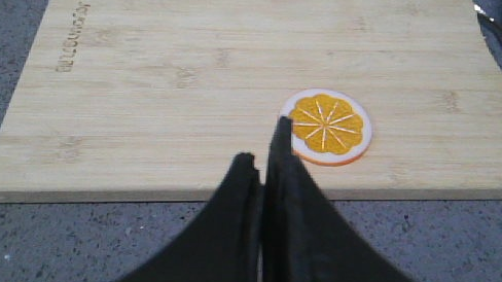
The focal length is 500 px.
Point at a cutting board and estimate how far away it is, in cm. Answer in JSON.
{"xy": [172, 49], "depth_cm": 35.2}
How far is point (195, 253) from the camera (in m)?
0.08
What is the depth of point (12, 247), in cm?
26.8
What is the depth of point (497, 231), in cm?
29.1
